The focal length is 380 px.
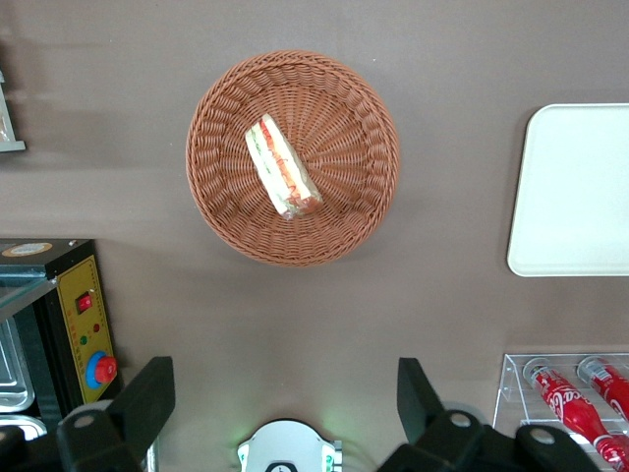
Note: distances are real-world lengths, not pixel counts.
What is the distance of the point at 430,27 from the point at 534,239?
1.173 feet

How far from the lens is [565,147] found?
0.561 m

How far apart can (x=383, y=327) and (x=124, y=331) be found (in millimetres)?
456

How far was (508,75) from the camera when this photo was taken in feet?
1.749

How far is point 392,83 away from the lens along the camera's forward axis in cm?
53.8

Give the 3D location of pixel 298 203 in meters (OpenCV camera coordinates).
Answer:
(-0.023, -0.047, 0.470)

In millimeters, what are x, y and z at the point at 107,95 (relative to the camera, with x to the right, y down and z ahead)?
(-304, -210, 548)

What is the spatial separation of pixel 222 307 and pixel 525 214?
514mm

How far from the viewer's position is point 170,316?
0.659 meters

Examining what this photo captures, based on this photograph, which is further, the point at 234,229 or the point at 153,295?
the point at 153,295

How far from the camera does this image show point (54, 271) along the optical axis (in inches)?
20.51

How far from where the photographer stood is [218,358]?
0.684 m

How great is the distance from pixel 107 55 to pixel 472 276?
0.644 meters

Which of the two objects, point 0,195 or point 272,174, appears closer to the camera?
point 272,174

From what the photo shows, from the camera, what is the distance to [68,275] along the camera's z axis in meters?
0.546

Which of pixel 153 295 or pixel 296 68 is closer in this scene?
pixel 296 68

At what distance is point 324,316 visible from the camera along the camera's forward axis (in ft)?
2.145
